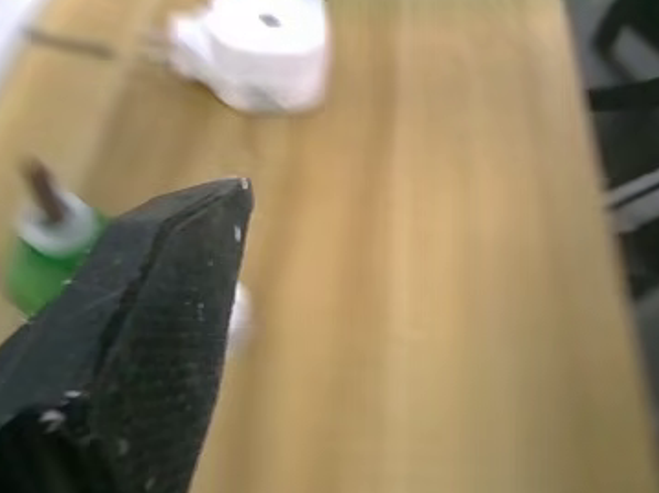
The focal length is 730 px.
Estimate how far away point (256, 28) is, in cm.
35.0
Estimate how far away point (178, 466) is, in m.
0.075
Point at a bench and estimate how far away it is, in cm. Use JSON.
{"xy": [443, 314], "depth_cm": 29.9}
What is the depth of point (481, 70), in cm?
39.7
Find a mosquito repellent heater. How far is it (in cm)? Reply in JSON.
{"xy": [254, 41], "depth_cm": 34.5}
